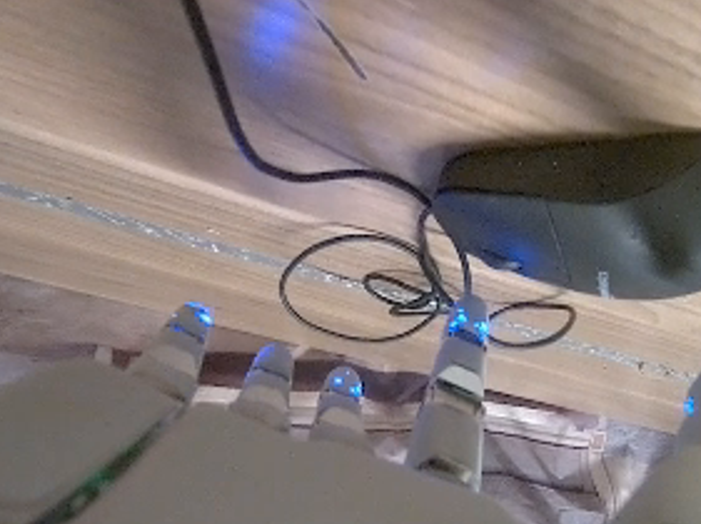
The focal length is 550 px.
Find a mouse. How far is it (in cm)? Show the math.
Location: (629, 215)
Endpoints: (617, 138), (617, 298)
Apparent span = 298 - 138 = 160 px
Physical span ≈ 4.9 cm
Distance from the camera = focal length * physical span / apparent span = 550 * 4.9 / 160 = 16.8 cm
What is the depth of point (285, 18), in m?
0.134
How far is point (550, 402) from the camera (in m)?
0.674
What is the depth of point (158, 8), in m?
0.139
